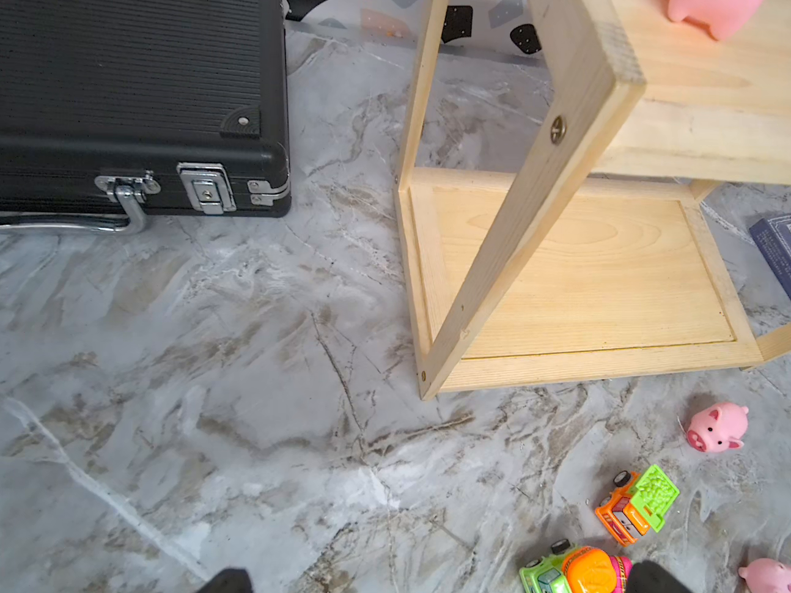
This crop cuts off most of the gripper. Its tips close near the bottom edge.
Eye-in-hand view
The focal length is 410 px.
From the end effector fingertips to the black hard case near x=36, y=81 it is 35 cm.
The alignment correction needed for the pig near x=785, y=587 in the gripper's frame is 24 cm to the right and 17 cm down.
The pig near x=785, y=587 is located 32 cm from the end effector's fingertips.
